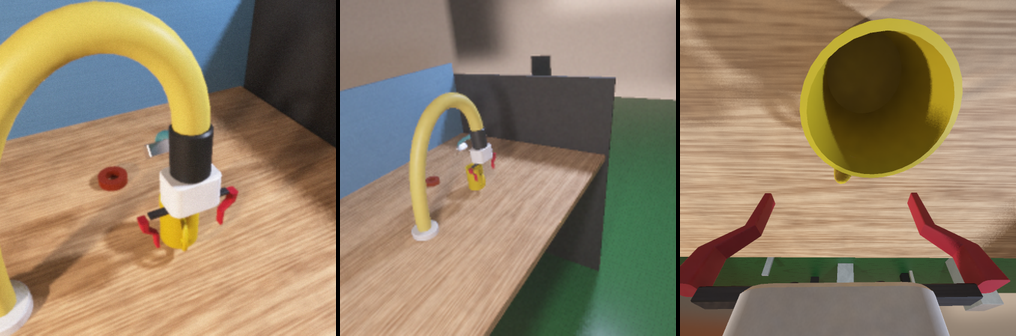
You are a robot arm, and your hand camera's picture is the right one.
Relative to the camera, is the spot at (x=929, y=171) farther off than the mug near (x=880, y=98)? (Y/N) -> Y
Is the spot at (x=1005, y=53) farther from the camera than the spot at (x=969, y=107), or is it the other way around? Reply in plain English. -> That would be the spot at (x=969, y=107).
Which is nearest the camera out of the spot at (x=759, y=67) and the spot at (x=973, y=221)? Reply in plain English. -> The spot at (x=759, y=67).
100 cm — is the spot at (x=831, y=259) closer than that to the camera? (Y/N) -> N
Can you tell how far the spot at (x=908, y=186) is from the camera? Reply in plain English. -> It's 24.2 cm away.
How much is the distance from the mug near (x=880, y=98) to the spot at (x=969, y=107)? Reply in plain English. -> roughly 9.3 cm
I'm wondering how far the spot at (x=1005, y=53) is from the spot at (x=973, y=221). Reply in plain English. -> I get 27.8 cm.
